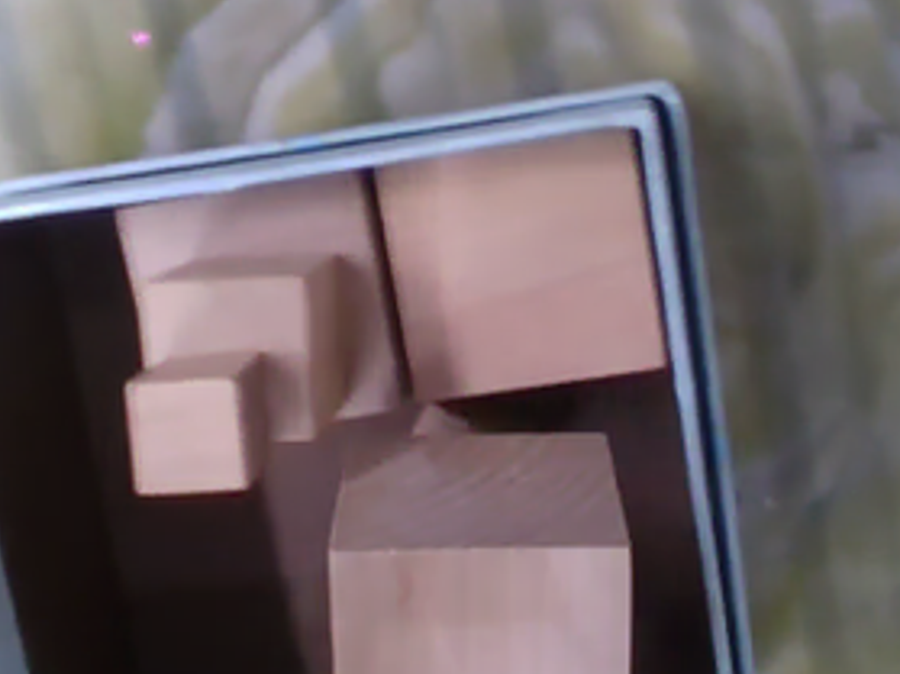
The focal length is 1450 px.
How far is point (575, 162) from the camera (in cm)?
27.3
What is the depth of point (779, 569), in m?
0.353
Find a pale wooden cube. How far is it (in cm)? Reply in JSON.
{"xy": [517, 227], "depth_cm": 27.9}
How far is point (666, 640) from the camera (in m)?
0.343
